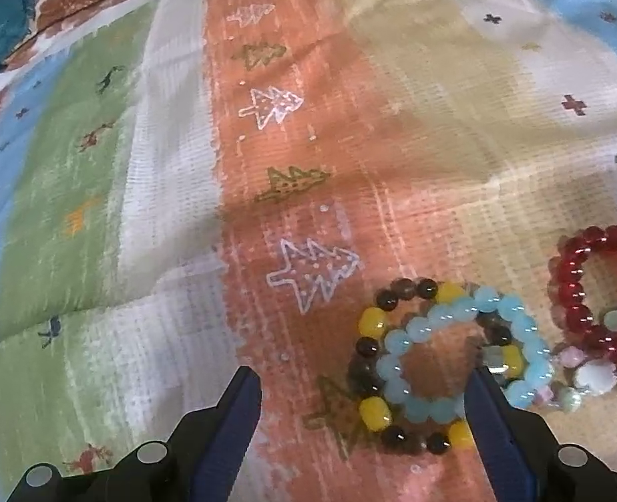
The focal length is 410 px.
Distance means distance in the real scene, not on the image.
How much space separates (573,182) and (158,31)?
375 mm

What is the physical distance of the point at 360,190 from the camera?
0.647ft

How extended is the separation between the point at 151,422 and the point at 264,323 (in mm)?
71

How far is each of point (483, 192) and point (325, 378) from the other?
11.8cm

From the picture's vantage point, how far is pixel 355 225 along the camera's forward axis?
19.3 centimetres

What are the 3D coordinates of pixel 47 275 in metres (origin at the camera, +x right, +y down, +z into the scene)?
(-0.166, 0.013, 0.222)

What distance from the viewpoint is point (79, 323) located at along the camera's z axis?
0.602 feet

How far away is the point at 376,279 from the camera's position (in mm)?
185

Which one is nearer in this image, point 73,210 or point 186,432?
point 186,432

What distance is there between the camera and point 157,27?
0.35 m

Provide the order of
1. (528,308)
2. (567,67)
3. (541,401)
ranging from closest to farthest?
(541,401) → (528,308) → (567,67)

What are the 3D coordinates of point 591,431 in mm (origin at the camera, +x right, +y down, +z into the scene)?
(119, 77, 131)

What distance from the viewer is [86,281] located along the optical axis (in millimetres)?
211

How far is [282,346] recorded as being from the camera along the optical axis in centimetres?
17.6

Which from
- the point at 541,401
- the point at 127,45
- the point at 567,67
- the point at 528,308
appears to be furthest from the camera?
the point at 127,45

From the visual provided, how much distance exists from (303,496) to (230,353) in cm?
7.0

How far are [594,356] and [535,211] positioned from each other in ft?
0.26

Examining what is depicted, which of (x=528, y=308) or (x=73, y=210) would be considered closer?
(x=528, y=308)

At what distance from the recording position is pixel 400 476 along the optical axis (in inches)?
5.57

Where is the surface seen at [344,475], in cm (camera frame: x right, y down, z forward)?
(1.2, 8.8, 14.4)

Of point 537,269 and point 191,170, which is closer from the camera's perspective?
point 537,269

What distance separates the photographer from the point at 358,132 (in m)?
0.23

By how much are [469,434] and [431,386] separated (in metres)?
0.03
